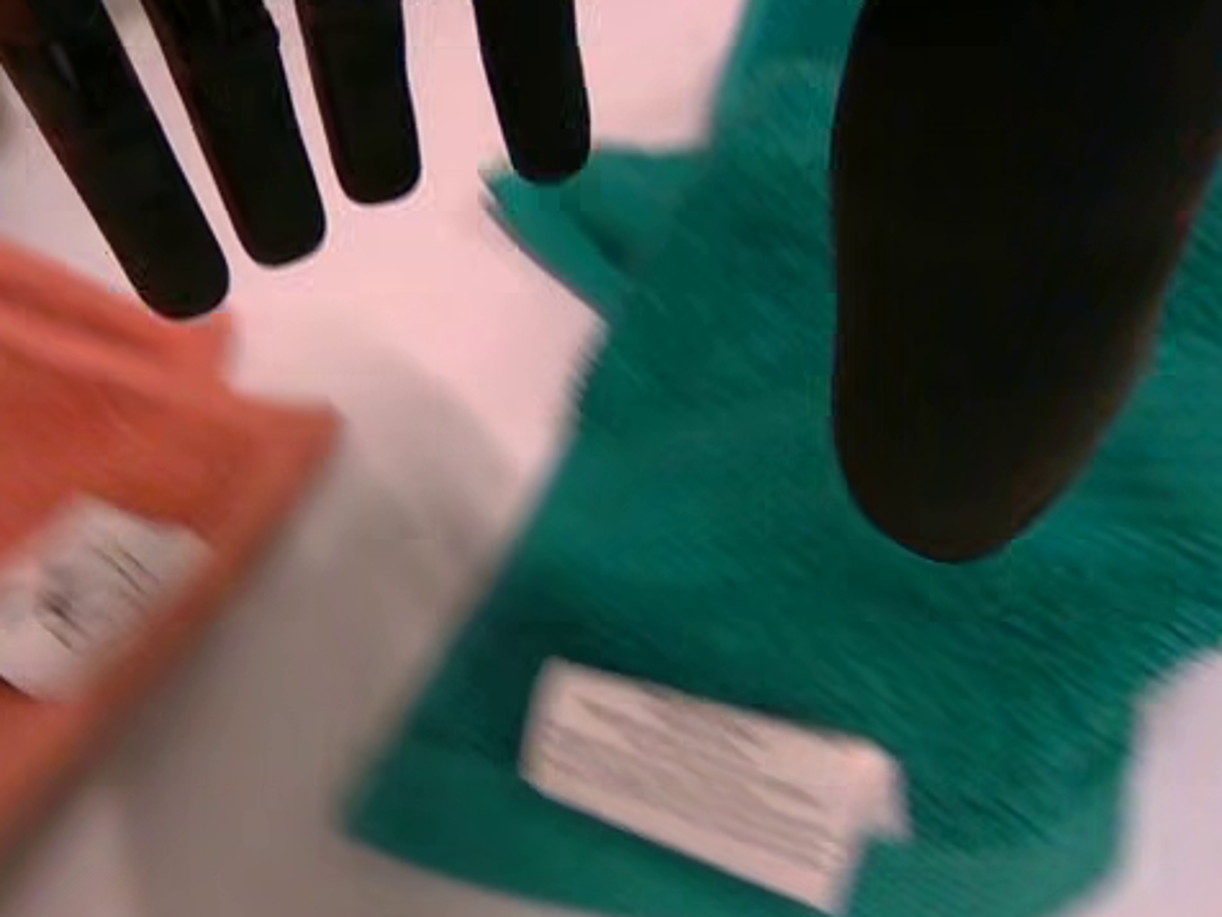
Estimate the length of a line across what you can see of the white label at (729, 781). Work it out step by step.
True size ≈ 6.2 cm
Opposite edges: (532, 704), (872, 837)
Apparent size = √((872 - 532)² + (837 - 704)²) = 365 px
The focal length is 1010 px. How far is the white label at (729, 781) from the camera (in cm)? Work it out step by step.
Depth = focal length · true size / apparent size = 1010 · 6.2 / 365 = 17.2 cm
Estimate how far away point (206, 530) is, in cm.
23.8
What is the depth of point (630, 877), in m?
0.17
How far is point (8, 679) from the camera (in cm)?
19.7
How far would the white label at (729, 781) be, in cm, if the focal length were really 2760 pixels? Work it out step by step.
Depth = focal length · true size / apparent size = 2760 · 6.2 / 365 = 46.9 cm
